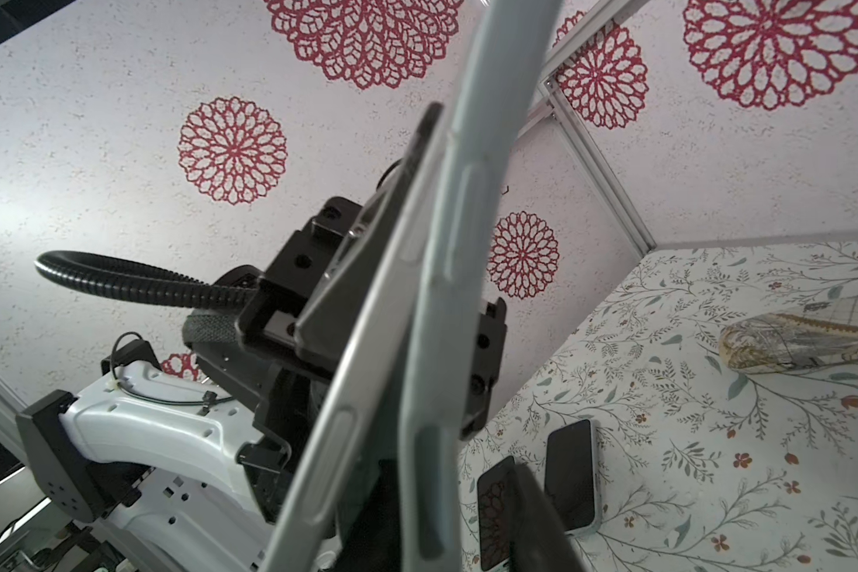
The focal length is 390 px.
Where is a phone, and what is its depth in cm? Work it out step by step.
Location: (573, 441)
Opposite edges: (568, 424), (575, 535)
Apparent size = √((575 - 568)² + (535 - 424)²) = 111 px
Actual size ≈ 14.0 cm
Distance from the camera = focal length · actual size / apparent size = 390 · 14.0 / 111 = 49.2 cm
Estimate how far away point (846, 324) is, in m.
0.378
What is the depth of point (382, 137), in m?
0.741
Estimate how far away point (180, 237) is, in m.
0.648
